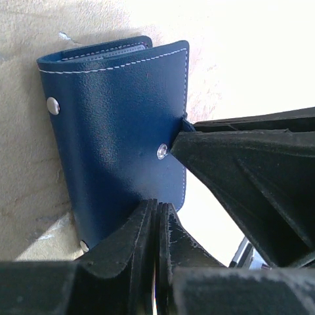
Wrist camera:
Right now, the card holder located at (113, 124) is 52 millimeters from the gripper tips.
